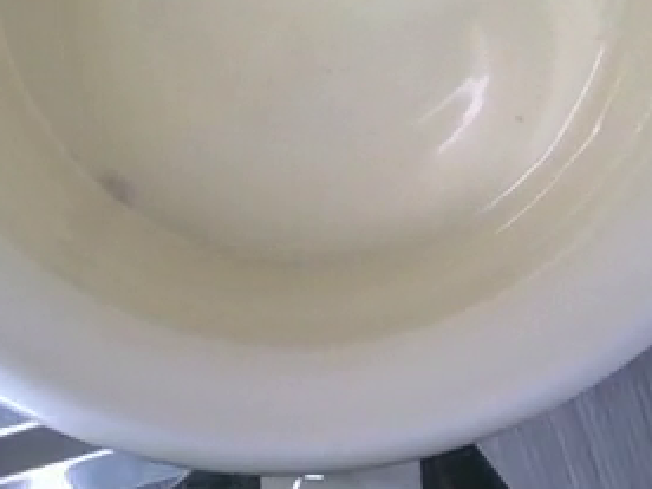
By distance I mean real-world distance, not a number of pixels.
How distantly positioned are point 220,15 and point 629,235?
5.8cm

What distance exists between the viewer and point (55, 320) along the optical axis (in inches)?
3.54

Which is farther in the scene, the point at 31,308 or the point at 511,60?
the point at 511,60

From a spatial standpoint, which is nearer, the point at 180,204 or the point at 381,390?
the point at 381,390

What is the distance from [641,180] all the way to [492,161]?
2.6 cm

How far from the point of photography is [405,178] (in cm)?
12.0

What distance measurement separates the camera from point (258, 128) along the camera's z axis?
12.3 cm

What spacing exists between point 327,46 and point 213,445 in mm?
55

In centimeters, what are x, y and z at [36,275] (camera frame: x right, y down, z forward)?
(-2.6, 0.3, 9.3)

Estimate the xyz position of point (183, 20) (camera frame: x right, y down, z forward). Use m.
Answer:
(-0.017, -0.026, 0.123)

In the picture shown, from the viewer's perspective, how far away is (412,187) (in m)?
0.12

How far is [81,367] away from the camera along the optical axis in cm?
8.8

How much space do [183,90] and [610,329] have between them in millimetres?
61

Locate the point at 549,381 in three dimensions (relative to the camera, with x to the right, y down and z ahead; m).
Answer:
(0.019, 0.011, 0.084)

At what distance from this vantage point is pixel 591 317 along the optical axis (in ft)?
0.28

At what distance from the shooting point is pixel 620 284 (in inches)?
3.43

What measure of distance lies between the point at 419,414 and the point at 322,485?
2.1 centimetres

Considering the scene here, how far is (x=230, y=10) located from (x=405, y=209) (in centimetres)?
3.1

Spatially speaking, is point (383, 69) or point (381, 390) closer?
point (381, 390)

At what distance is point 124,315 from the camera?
3.64 inches

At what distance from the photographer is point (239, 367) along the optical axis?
0.09 metres
